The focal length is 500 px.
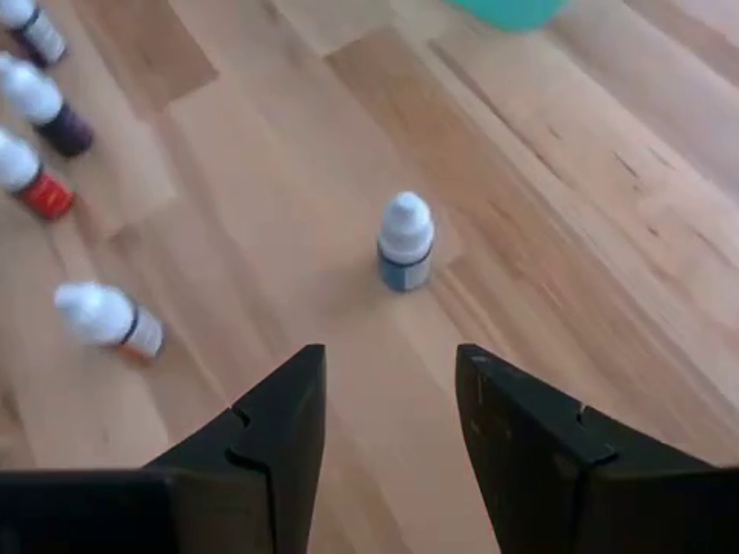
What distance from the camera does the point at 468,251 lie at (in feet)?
0.628

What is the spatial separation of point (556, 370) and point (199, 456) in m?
0.141

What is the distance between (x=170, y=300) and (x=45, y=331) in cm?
4.9

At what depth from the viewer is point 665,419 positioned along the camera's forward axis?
0.165m

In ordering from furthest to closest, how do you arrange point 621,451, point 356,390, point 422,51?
point 422,51 → point 356,390 → point 621,451

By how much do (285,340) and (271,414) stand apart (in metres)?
0.109

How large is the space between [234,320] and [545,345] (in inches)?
4.39

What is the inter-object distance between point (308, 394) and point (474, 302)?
113 mm

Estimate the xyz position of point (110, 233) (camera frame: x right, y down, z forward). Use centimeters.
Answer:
(-10.7, -1.8, 19.9)

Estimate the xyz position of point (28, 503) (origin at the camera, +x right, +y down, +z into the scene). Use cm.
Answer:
(-2.4, 1.6, 3.4)

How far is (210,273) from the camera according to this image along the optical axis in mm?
191

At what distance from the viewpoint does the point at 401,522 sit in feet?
0.507

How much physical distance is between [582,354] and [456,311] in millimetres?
45

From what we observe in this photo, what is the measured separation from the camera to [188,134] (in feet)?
0.717

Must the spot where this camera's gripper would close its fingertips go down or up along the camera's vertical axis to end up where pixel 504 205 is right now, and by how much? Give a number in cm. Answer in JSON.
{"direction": "up", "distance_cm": 4.7}

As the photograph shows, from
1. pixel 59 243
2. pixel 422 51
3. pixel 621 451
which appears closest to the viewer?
pixel 621 451

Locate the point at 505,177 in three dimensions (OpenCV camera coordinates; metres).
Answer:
(0.055, -0.040, 0.204)

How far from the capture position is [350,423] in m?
0.167

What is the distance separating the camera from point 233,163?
0.693 feet

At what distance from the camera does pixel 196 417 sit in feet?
0.554

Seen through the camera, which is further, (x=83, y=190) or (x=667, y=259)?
(x=83, y=190)

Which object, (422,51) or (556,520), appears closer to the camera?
(556,520)

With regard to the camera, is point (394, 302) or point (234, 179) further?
point (234, 179)

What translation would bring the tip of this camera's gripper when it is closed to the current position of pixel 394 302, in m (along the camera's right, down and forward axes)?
(0.004, -0.010, 0.075)

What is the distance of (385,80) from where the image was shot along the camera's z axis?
228 mm

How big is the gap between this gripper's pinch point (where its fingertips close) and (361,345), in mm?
69

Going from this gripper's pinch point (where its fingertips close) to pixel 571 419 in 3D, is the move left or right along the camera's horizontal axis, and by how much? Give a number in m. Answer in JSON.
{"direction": "right", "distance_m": 0.024}
